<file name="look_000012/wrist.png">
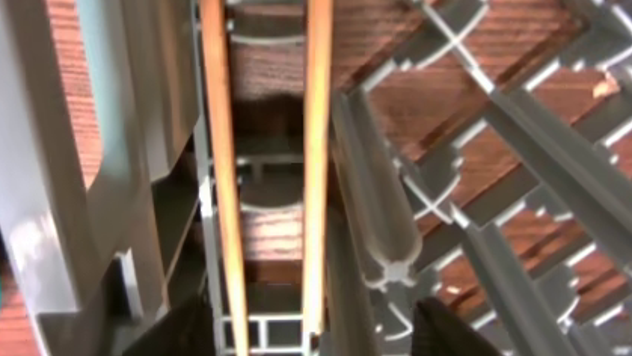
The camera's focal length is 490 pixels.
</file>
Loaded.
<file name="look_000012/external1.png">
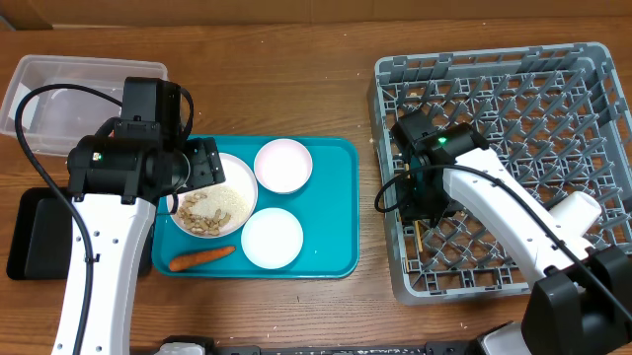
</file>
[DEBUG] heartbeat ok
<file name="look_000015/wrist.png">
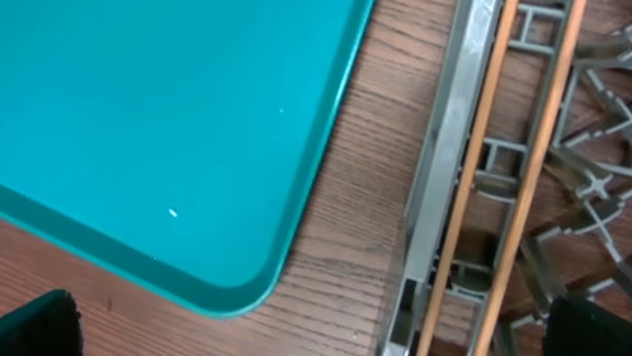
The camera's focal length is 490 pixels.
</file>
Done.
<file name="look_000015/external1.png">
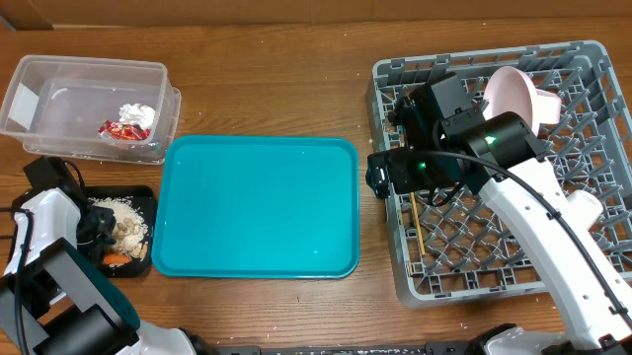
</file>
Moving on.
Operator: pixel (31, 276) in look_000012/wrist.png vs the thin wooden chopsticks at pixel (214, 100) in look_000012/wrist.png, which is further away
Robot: The thin wooden chopsticks at pixel (214, 100) in look_000012/wrist.png
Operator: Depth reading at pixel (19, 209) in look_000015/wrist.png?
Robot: Around 0.364 meters
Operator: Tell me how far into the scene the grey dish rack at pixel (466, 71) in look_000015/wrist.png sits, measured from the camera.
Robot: Around 0.179 meters
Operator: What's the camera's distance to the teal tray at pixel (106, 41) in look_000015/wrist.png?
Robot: Around 0.327 meters
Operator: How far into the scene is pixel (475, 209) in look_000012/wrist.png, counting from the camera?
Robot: Around 0.188 meters
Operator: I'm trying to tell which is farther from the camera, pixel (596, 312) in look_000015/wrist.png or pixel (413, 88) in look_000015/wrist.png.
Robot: Pixel (413, 88) in look_000015/wrist.png
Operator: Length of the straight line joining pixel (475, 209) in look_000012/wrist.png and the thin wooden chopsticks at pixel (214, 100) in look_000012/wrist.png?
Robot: Around 0.108 meters
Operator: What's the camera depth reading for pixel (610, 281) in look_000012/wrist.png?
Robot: Around 0.213 meters
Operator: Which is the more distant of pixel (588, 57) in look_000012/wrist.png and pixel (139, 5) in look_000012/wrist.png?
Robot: Pixel (588, 57) in look_000012/wrist.png
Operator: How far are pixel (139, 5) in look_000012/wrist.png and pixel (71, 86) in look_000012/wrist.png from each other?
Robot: Around 0.082 meters
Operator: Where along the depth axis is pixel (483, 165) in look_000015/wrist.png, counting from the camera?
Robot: Around 0.268 meters
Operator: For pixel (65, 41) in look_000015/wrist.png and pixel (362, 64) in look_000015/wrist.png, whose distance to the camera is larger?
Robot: Pixel (65, 41) in look_000015/wrist.png
